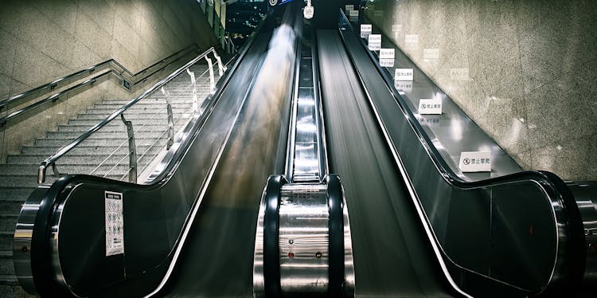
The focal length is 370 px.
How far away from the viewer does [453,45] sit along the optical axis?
20.5 ft

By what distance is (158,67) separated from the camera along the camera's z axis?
11156 mm

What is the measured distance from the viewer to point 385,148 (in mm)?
5348

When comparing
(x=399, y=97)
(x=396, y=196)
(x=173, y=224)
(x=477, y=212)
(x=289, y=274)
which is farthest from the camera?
(x=399, y=97)

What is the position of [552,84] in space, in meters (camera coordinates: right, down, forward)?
(2.43, -0.61, 3.59)

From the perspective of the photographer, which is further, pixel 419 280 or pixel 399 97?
pixel 399 97

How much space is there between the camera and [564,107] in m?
3.41

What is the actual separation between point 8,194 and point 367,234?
3946 mm

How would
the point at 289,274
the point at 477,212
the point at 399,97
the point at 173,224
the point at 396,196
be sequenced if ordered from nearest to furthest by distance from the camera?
the point at 289,274 < the point at 477,212 < the point at 173,224 < the point at 396,196 < the point at 399,97

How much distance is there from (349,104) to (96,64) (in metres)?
5.26

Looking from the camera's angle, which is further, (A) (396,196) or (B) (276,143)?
(B) (276,143)

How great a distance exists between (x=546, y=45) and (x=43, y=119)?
7.03m

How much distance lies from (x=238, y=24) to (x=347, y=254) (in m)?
24.3

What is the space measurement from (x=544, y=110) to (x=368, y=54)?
21.3ft

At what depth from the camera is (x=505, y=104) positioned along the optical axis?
14.5 feet

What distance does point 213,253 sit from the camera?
338 centimetres

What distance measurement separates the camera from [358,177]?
460 centimetres

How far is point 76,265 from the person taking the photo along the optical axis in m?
2.10

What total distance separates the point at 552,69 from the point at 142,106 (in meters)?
6.79

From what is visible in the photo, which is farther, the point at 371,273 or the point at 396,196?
the point at 396,196

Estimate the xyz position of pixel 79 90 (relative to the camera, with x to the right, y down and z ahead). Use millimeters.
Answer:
(-4214, -1128, 7230)

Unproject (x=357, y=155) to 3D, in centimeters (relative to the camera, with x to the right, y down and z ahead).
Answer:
(81, 9, 516)

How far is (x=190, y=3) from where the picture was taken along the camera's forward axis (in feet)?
48.4
